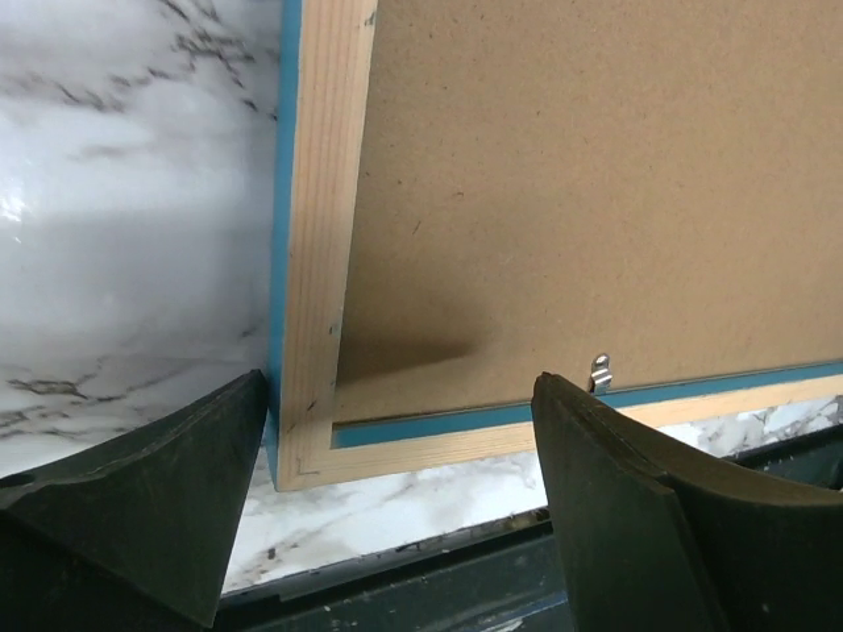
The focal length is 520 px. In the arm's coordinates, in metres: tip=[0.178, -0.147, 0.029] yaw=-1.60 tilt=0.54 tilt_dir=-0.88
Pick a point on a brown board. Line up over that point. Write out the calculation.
Brown board: pixel (596, 178)
Going straight down, the gripper lands at: (390, 369)
Error right in the picture ≈ 0.069 m
Error up in the picture ≈ 0.050 m
Picture right, in the arm's axes = (cos(yaw), sin(yaw)) = (cos(-1.60), sin(-1.60)) = (-0.029, -1.000)
Picture up, in the arm's axes = (-sin(yaw), cos(yaw)) = (1.000, -0.029)
Move = error right · picture right + error up · picture up = 0.069 · (-0.029, -1.000) + 0.050 · (1.000, -0.029) = (0.048, -0.070) m
Target = tip + move = (0.178, -0.147) + (0.048, -0.070) = (0.226, -0.217) m
Length of the move = √(0.048² + (-0.070)²) = 0.085 m
Lined up already (within 0.02 m)? 0.085 ≥ 0.02, so no
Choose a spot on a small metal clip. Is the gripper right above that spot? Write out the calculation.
Small metal clip: pixel (601, 374)
Going straight down, the gripper lands at: (390, 369)
Error right in the picture ≈ 0.084 m
Error up in the picture ≈ -0.026 m
Picture right, in the arm's axes = (cos(yaw), sin(yaw)) = (cos(-1.60), sin(-1.60)) = (-0.029, -1.000)
Picture up, in the arm's axes = (-sin(yaw), cos(yaw)) = (1.000, -0.029)
Move = error right · picture right + error up · picture up = 0.084 · (-0.029, -1.000) + (-0.026) · (1.000, -0.029) = (-0.028, -0.083) m
Target = tip + move = (0.178, -0.147) + (-0.028, -0.083) = (0.150, -0.230) m
Length of the move = √((-0.028)² + (-0.083)²) = 0.088 m
Lined up (within 0.02 m)? 0.088 ≥ 0.02, so no
